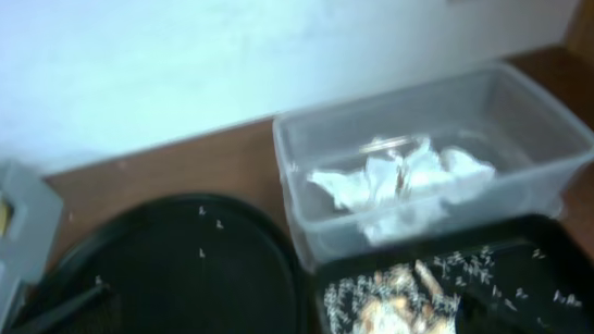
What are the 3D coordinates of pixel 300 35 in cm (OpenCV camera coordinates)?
(0.5, -20.5, 55.5)

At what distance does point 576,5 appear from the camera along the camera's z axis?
0.617 meters

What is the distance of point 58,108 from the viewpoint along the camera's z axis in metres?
0.553

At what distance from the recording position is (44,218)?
1.704 feet

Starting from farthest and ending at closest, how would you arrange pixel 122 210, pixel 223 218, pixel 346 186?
pixel 122 210 → pixel 223 218 → pixel 346 186

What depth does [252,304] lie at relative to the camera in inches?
15.95

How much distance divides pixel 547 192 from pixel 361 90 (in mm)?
343

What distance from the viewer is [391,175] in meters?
0.452

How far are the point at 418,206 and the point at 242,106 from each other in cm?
36.9

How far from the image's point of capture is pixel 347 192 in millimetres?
446

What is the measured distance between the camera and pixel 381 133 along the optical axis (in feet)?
1.783

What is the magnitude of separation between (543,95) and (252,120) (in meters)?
0.434

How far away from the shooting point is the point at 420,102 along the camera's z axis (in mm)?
518

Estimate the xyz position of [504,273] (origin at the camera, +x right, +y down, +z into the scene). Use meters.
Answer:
(0.226, 0.117, 0.388)

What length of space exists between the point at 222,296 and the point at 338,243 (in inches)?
6.11

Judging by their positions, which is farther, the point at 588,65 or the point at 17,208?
the point at 588,65

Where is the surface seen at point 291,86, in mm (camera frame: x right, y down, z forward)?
(-11, -139, 615)

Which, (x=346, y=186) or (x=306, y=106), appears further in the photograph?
(x=306, y=106)

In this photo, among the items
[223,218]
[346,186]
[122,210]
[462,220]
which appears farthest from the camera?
[122,210]

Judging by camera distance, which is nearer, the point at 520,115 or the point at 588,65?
the point at 520,115

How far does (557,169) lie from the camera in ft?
1.158

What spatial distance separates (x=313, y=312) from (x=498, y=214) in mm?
242

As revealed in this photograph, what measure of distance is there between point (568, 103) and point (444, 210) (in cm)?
34.0
